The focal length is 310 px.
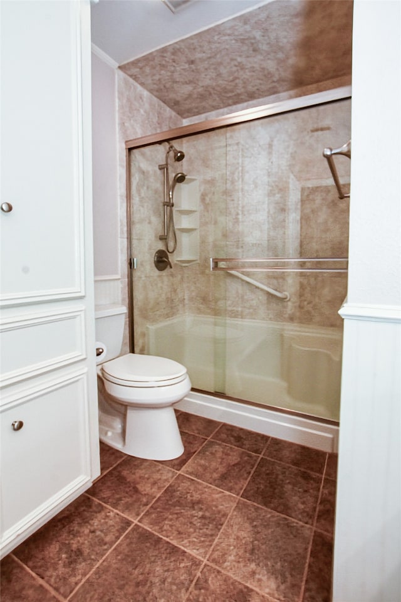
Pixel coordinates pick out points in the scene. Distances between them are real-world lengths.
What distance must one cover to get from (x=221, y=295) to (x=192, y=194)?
0.73 m

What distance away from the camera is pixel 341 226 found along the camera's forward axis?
2029 mm

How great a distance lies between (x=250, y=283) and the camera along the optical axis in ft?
6.95

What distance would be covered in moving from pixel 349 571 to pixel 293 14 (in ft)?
7.67

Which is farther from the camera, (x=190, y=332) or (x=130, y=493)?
(x=190, y=332)

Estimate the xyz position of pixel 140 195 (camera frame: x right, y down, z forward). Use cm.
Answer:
(-43, -75, 221)

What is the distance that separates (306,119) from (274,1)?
557 millimetres

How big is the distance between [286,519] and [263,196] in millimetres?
1835

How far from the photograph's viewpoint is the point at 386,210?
717 millimetres

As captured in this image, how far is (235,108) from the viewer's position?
2.55 metres

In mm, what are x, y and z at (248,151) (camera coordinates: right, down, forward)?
(314, -979, 2033)

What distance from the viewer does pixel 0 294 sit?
0.95 metres

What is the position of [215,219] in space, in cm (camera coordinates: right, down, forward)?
(10, -55, 210)

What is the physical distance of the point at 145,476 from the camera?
1.49 m

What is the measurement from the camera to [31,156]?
3.36ft

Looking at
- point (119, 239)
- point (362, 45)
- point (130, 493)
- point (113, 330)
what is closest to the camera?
point (362, 45)

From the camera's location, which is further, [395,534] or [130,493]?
[130,493]

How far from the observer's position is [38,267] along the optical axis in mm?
1073

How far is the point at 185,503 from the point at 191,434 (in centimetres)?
54

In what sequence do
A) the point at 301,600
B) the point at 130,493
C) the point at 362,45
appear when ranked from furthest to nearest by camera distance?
1. the point at 130,493
2. the point at 301,600
3. the point at 362,45

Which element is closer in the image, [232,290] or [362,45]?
[362,45]

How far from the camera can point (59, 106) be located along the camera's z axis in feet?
3.66

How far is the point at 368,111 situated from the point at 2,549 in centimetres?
161
